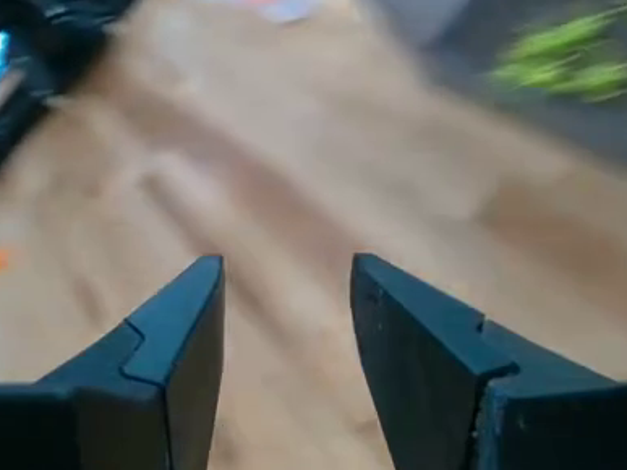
Q: Which way must you shift to be aligned with the green bin at pixel (600, 55): left or right?
A: Right
Q: Forward distance along the gripper's pointing direction, fingertips to the green bin at pixel (600, 55), in centimeters?
A: 20.2 cm
Q: In the wrist camera's image, what's the vertical gap between the green bin at pixel (600, 55) and the gripper's pointing direction, in centimeters?
A: Up 2.1 cm
